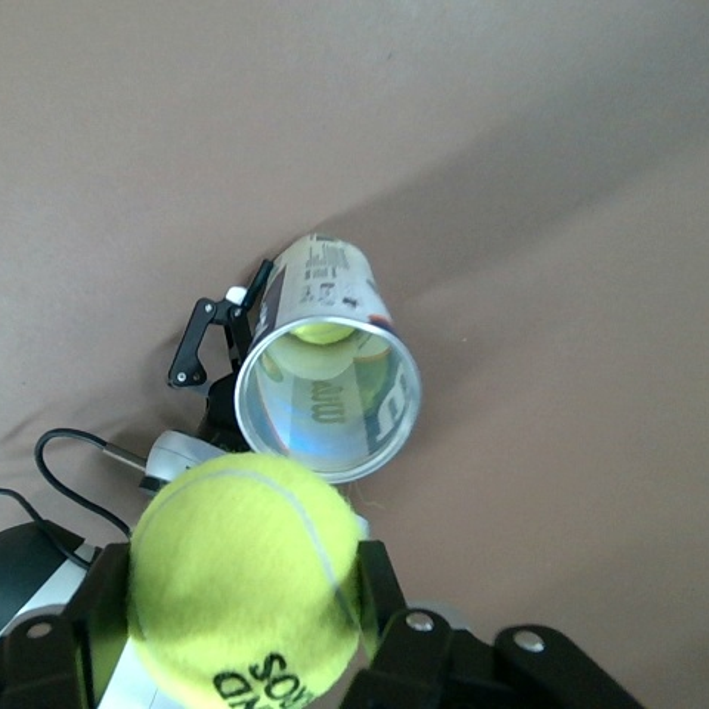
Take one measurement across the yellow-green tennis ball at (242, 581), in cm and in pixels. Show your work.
Actual size ≈ 5.6 cm
Opposite edges: (128, 579), (357, 583)
Size in pixels = √((357 − 128)² + (583 − 579)²) = 229 px
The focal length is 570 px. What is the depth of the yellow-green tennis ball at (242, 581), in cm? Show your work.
Depth = focal length × actual size ÷ size in pixels = 570 × 5.6 ÷ 229 = 13.9 cm
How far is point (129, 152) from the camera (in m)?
0.402
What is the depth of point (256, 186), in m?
0.406
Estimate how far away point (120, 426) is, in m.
0.483
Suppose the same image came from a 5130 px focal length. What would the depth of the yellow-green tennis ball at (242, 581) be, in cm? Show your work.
Depth = focal length × actual size ÷ size in pixels = 5130 × 5.6 ÷ 229 = 125.4 cm
